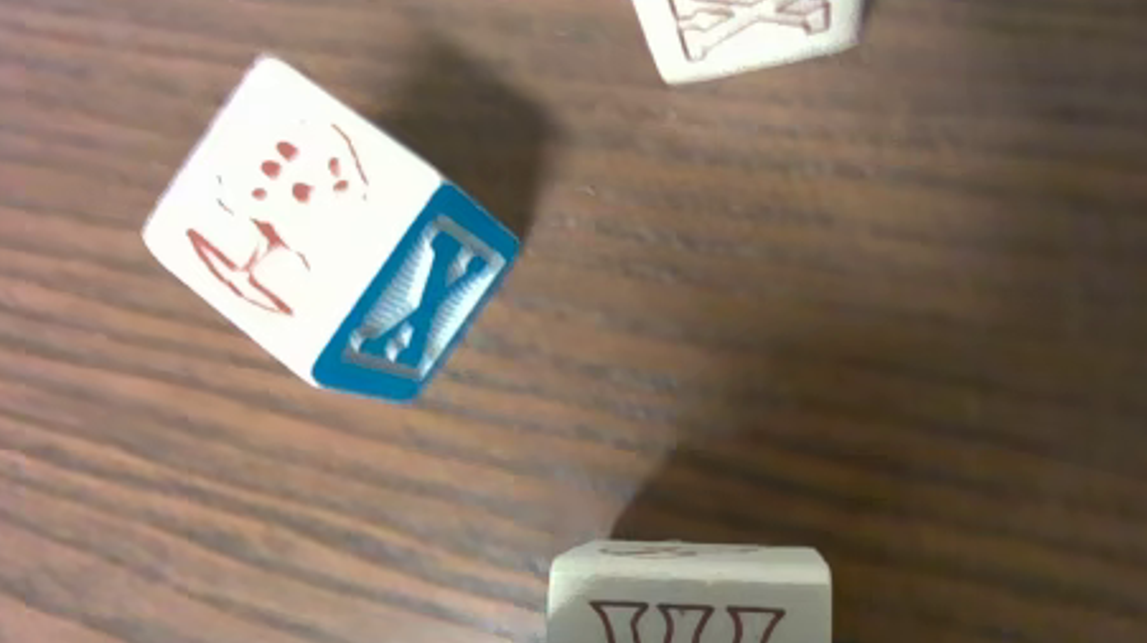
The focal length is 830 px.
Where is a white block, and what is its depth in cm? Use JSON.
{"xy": [736, 16], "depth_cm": 10.7}
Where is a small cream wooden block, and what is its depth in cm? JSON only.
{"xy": [685, 623], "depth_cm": 9.0}
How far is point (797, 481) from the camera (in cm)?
11.8
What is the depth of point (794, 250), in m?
0.120
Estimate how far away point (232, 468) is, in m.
0.132
